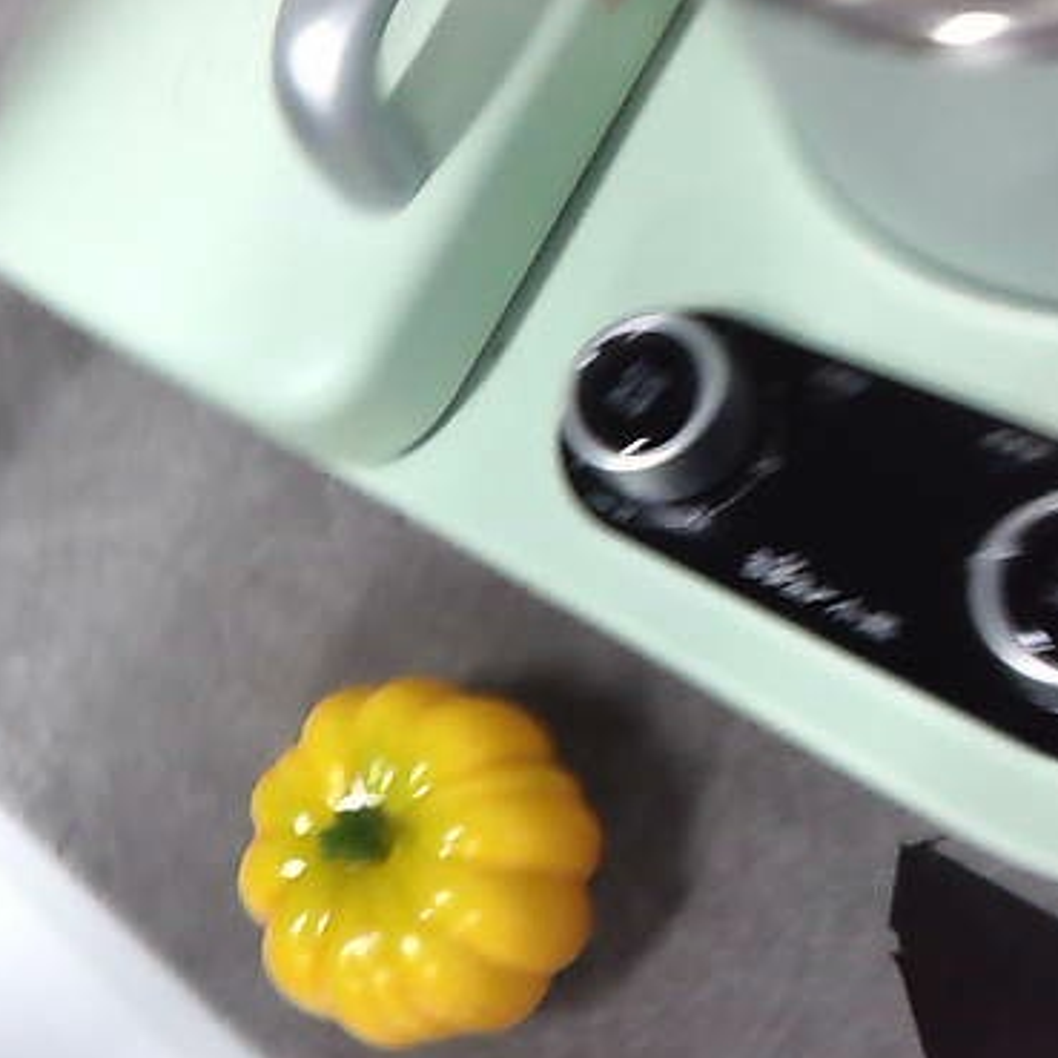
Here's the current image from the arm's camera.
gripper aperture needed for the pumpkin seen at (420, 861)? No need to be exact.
about 8 cm
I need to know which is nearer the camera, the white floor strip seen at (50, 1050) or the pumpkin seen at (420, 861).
the pumpkin
